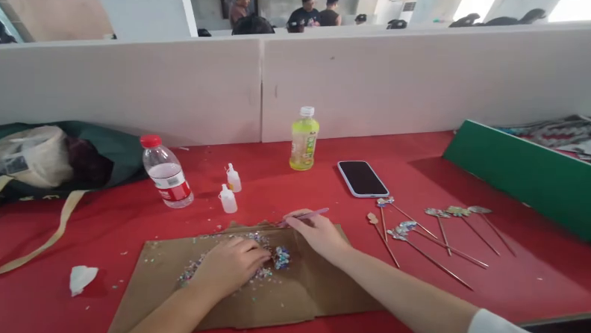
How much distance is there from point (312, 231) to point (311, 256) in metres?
0.079

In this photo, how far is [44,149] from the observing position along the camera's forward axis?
18.19 inches

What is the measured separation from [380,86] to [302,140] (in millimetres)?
439

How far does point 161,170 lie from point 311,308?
15.27 inches

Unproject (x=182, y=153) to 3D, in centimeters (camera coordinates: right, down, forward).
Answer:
(-37.4, -5.7, 73.8)

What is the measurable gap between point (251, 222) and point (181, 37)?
1736 mm

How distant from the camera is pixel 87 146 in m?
0.494

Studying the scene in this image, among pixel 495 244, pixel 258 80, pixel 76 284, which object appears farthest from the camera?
pixel 258 80

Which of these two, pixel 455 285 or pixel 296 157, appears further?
pixel 296 157

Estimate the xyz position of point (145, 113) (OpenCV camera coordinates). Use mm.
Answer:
(-432, -202, 628)

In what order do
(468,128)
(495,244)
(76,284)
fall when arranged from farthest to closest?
1. (468,128)
2. (495,244)
3. (76,284)

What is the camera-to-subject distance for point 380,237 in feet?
1.545

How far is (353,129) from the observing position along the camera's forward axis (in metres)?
0.810

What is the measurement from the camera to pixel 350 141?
0.805 metres

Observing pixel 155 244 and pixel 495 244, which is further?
pixel 495 244

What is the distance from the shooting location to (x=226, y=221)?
48.5 cm

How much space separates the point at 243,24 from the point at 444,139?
3.080 ft

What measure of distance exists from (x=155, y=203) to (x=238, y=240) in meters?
0.289

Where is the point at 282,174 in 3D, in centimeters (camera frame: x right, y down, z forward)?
(-4.0, 2.8, 65.6)

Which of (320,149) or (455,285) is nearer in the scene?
(455,285)

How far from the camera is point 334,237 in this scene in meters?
0.370

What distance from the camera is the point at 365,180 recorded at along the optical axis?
2.057 ft

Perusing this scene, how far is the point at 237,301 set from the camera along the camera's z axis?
340mm
